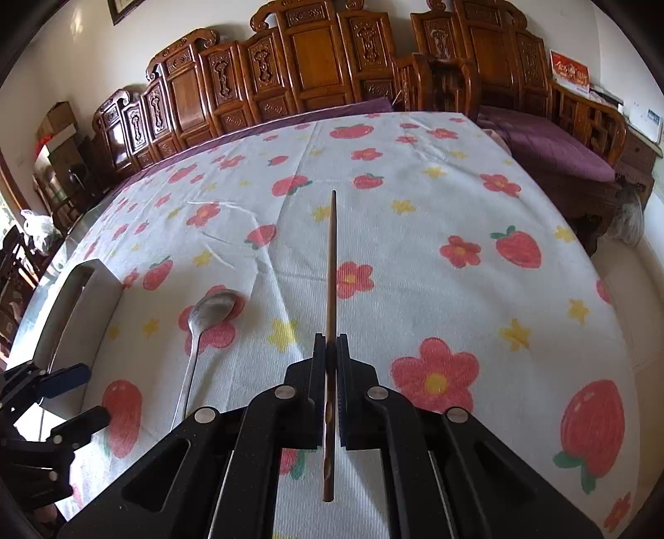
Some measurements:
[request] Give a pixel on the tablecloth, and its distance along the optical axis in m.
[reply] <415, 249>, 0.202m
